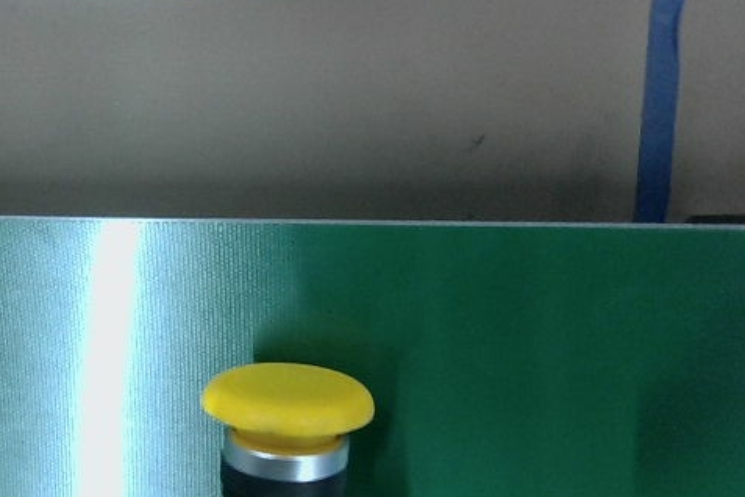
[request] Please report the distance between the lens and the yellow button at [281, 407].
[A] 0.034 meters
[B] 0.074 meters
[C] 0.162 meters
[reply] [C]
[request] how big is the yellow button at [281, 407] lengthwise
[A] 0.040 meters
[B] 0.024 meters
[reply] [A]
